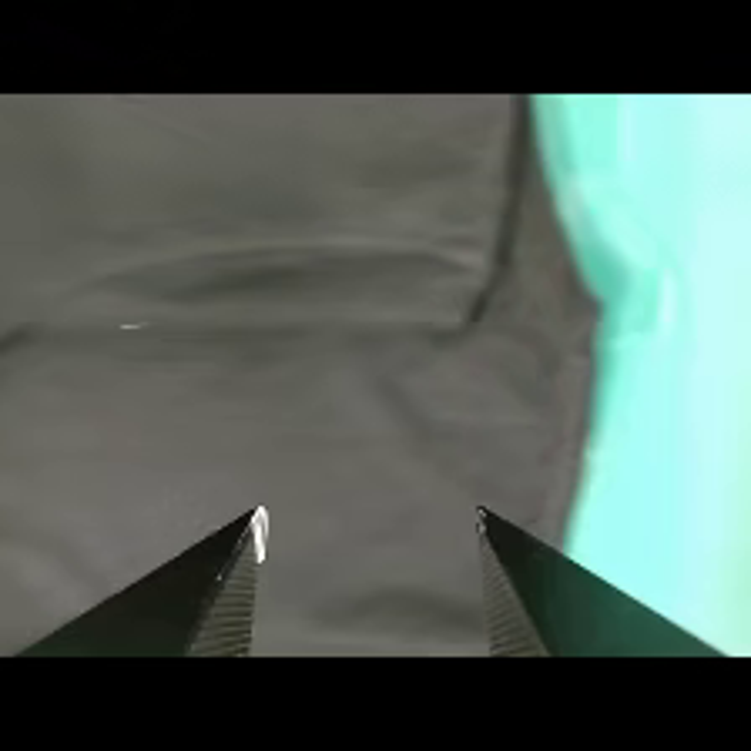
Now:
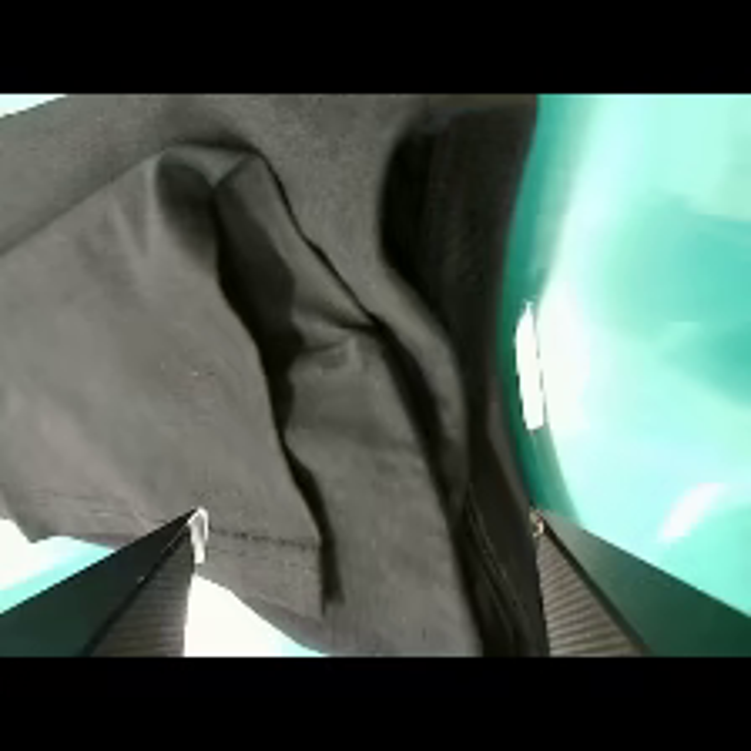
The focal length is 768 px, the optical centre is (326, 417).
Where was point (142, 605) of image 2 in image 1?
on the gripper
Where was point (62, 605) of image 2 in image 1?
on the gripper
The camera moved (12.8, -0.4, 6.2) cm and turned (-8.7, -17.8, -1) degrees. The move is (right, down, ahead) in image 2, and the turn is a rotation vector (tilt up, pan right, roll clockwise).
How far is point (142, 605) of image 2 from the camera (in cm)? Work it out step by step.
Match in image 1: it moves with the camera, so can't triangulate
Depth by eye ≈ 13.5 cm
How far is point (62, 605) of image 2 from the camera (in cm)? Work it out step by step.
Match in image 1: it moves with the camera, so can't triangulate
Depth by eye ≈ 11.9 cm
